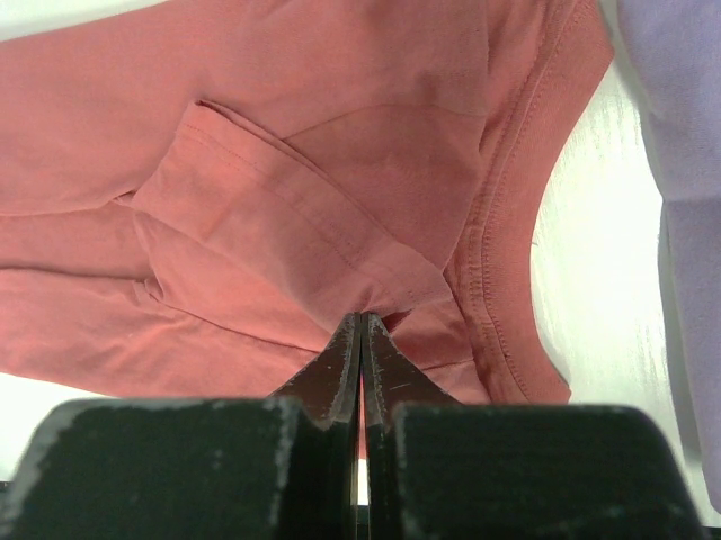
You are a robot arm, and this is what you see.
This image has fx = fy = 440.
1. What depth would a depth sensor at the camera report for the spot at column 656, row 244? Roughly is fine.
7 in
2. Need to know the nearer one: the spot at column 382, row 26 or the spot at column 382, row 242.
the spot at column 382, row 26
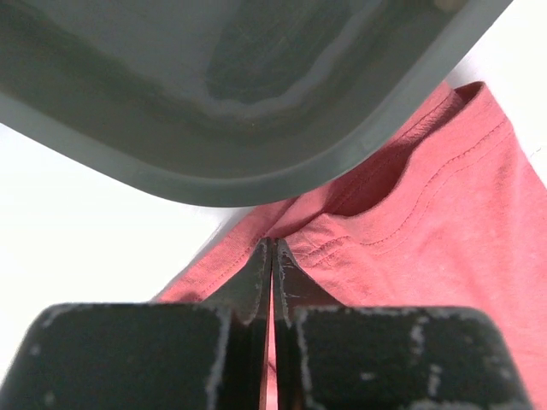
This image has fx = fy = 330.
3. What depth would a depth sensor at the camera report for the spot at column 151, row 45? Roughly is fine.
5 in
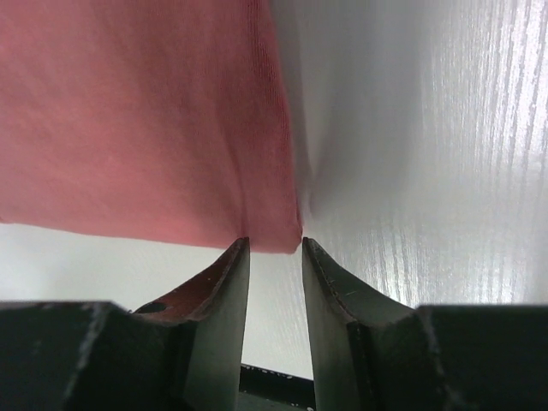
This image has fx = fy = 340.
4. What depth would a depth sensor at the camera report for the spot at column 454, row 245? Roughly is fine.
6 in
